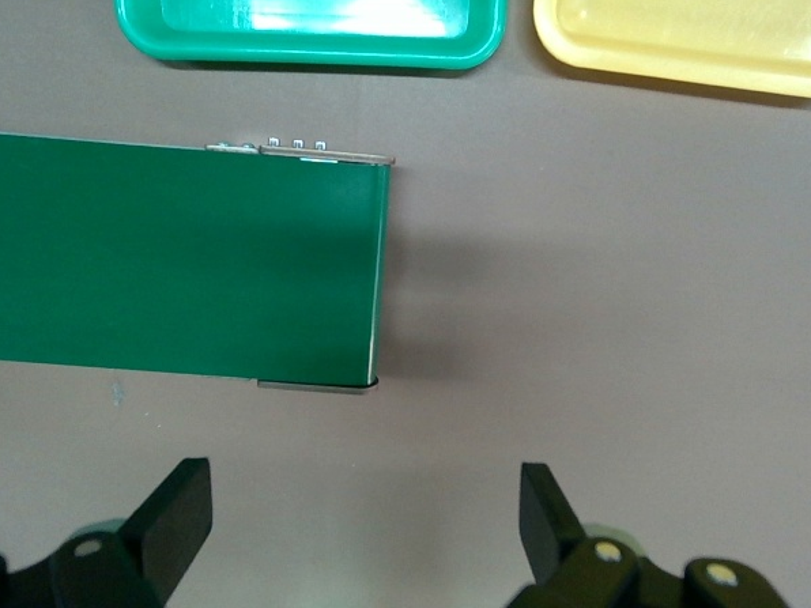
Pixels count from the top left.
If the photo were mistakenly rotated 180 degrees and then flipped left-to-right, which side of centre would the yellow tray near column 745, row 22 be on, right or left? right
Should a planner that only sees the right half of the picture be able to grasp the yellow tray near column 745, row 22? yes
